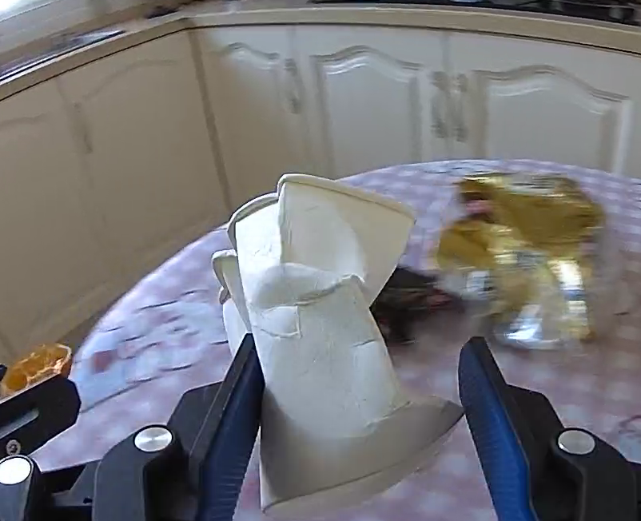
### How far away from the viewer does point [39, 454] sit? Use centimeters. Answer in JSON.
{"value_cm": 24.5}

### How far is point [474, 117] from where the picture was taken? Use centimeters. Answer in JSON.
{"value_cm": 89.4}

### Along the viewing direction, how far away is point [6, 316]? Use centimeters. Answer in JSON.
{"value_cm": 112.7}

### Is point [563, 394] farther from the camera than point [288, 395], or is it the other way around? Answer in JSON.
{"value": "point [563, 394]"}

